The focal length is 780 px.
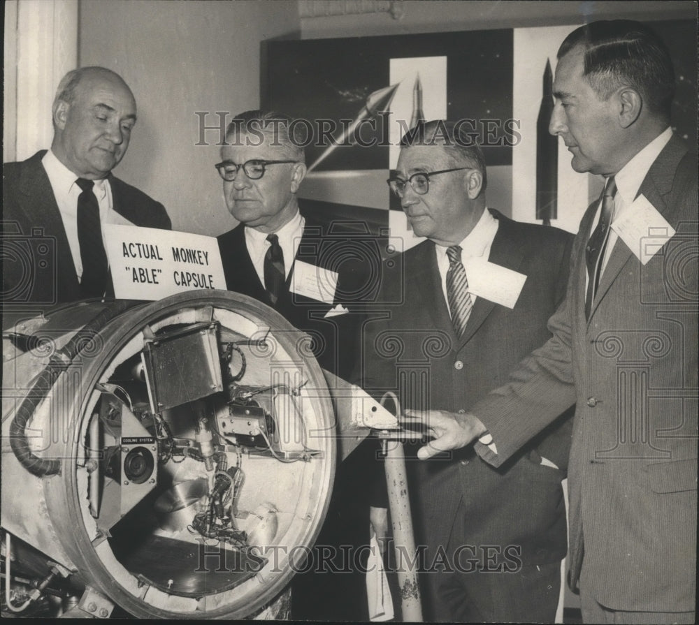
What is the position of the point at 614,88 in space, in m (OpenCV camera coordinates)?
(0.68, -0.58, 2.00)

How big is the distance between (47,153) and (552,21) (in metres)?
1.42

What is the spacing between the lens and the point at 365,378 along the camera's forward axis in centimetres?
212

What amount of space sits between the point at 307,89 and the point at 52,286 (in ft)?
2.92

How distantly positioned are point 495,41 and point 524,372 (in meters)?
0.90

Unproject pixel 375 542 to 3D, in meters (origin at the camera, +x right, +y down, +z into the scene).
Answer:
(0.07, 0.64, 2.15)

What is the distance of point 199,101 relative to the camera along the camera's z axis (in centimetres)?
220

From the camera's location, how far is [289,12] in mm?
2219

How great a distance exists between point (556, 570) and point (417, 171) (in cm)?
113

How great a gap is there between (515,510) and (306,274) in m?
0.85

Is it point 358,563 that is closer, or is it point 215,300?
point 215,300

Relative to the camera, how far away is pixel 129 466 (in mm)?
1786

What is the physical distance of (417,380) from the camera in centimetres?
211

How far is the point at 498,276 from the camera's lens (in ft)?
6.86

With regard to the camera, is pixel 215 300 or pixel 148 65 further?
pixel 148 65

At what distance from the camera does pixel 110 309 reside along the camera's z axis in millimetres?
1818

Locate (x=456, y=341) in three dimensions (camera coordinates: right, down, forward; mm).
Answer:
(288, 79, 2092)

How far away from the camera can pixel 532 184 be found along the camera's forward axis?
210 cm

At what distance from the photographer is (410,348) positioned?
2.12 metres

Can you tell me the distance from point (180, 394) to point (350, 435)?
471 mm
